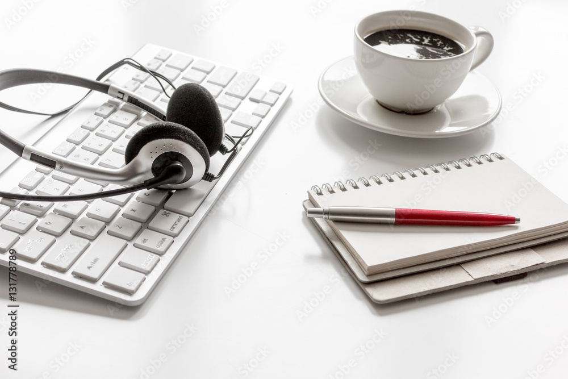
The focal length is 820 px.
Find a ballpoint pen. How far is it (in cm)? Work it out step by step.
Position in the image: (408, 217)
Opposite edges: (306, 212), (519, 220)
Size in the image = √((519 - 306)² + (220 - 212)²) = 213 px
Actual size ≈ 13.5 cm
Depth = focal length × actual size / size in the image = 820 × 13.5 / 213 = 52.0 cm
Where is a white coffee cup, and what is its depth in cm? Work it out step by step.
Position in the image: (416, 72)
Opposite edges: (357, 69), (490, 51)
Size in the image = √((490 - 357)² + (69 - 51)²) = 134 px
Actual size ≈ 9.8 cm
Depth = focal length × actual size / size in the image = 820 × 9.8 / 134 = 60.0 cm
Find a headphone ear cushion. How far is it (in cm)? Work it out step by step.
Position in the image: (162, 134)
Opposite edges: (130, 139), (203, 141)
Size in the image = √((203 - 130)² + (141 - 139)²) = 73 px
Actual size ≈ 4.6 cm
Depth = focal length × actual size / size in the image = 820 × 4.6 / 73 = 51.7 cm
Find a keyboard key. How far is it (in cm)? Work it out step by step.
Position in the image: (99, 258)
Opposite edges: (79, 277), (118, 239)
Size in the image = √((118 - 79)² + (277 - 239)²) = 54 px
Actual size ≈ 3.3 cm
Depth = focal length × actual size / size in the image = 820 × 3.3 / 54 = 50.1 cm
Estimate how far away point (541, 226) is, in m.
0.523
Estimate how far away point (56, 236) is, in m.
0.512
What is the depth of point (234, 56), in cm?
74.2
